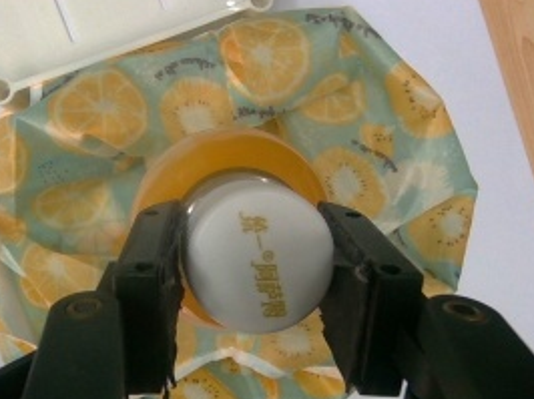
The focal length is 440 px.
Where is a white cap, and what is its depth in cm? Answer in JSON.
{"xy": [259, 249], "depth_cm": 8.8}
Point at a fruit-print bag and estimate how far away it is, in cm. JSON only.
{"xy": [294, 73], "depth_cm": 24.0}
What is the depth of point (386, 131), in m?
0.252
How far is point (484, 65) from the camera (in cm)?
32.6
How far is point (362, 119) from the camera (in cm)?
26.1
